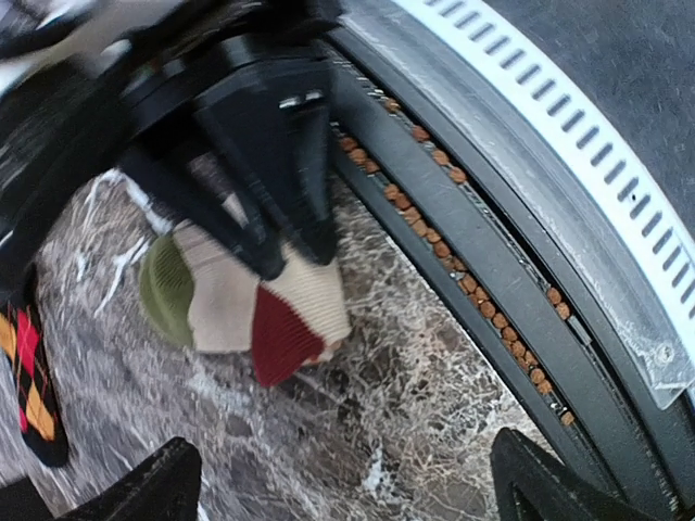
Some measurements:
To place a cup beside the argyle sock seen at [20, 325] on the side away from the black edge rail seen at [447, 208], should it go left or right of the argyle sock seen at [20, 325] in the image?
left
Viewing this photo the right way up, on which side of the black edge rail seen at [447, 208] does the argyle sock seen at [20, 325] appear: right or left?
left
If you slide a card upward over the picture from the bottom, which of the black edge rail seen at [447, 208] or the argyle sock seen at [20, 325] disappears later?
the black edge rail
